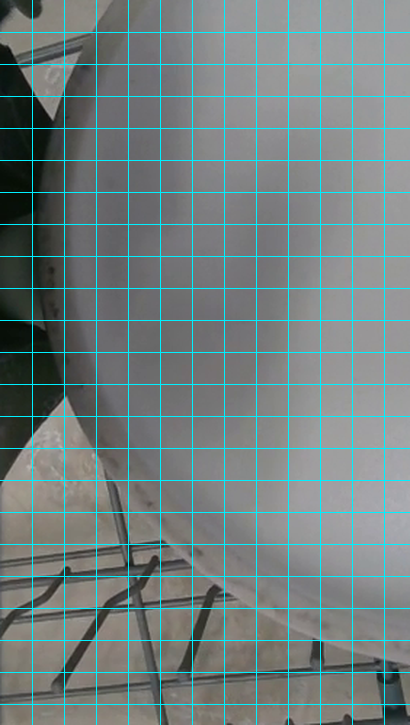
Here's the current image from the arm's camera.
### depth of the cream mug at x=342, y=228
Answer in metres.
Around 0.075 m.

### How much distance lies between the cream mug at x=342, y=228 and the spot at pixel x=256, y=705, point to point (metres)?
Around 0.322 m.

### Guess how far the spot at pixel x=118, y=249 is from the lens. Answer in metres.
Around 0.080 m.

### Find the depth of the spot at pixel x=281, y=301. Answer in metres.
Around 0.077 m.

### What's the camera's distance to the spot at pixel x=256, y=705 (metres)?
Around 0.333 m.

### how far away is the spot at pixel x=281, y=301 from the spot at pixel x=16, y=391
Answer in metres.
Around 0.034 m.

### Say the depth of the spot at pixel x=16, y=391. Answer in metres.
Around 0.076 m.

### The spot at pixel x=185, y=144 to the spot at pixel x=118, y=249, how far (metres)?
Around 0.016 m.

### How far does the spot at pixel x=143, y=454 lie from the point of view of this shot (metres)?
Around 0.082 m.

